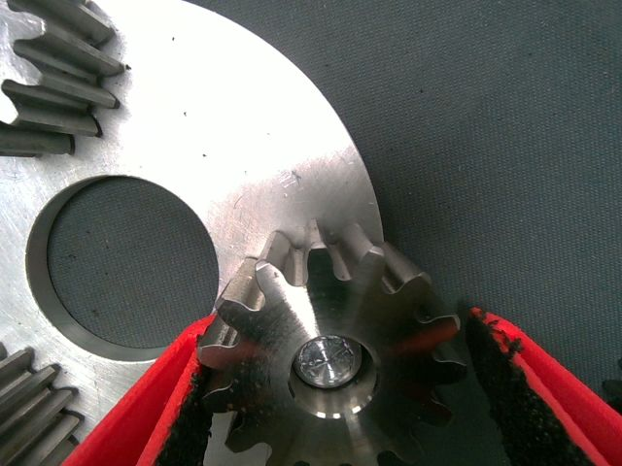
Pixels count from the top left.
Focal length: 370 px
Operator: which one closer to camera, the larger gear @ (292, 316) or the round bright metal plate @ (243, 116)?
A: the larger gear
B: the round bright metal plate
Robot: A: the larger gear
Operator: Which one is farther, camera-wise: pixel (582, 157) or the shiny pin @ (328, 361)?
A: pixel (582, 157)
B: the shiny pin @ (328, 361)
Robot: A: pixel (582, 157)
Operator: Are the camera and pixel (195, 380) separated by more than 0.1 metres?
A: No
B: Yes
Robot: A: No
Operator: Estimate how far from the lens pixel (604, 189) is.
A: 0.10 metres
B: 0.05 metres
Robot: A: 0.10 metres
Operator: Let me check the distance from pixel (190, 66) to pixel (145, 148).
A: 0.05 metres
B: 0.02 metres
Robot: B: 0.02 metres
